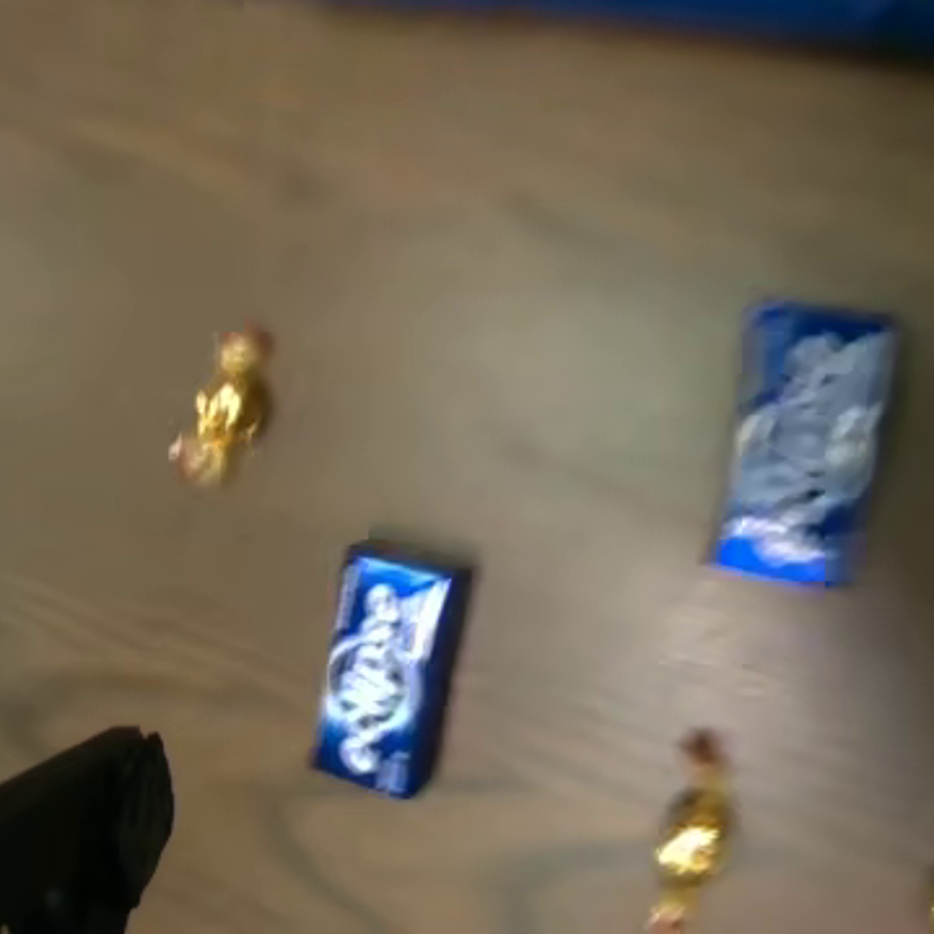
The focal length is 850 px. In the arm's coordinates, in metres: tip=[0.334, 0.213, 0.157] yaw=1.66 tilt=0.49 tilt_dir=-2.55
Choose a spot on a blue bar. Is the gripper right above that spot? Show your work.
Blue bar: pixel (808, 444)
Spot straight below the gripper: (714, 542)
Error right in the image ≈ 0.026 m
Error up in the image ≈ 0.032 m
Image right, in the arm's axes = (cos(yaw), sin(yaw)) = (cos(1.66), sin(1.66)) = (-0.089, 0.996)
Image up, in the arm's axes = (-sin(yaw), cos(yaw)) = (-0.996, -0.089)
Move = error right × image right + error up × image up = 0.026 × (-0.089, 0.996) + 0.032 × (-0.996, -0.089) = (-0.034, 0.023) m
Target = tip + move = (0.334, 0.213) + (-0.034, 0.023) = (0.300, 0.236) m
Length of the move = √((-0.034)² + 0.023²) = 0.041 m
Lined up (within 0.02 m)? 0.041 ≥ 0.02, so no
